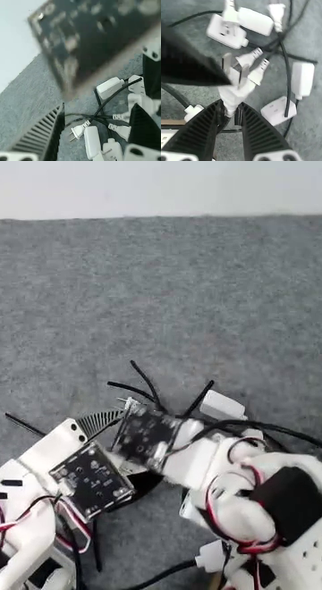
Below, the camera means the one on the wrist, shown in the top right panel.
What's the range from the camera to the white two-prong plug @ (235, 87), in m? Maybe 0.101 meters.
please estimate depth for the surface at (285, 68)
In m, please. The camera is 0.254 meters from the surface at (285, 68).
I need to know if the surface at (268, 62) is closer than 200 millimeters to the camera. No
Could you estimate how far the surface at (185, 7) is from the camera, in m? The camera is 0.219 meters from the surface at (185, 7).
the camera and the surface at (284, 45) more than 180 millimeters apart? Yes
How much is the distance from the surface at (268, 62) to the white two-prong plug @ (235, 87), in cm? Somewhere around 14.9 centimeters.
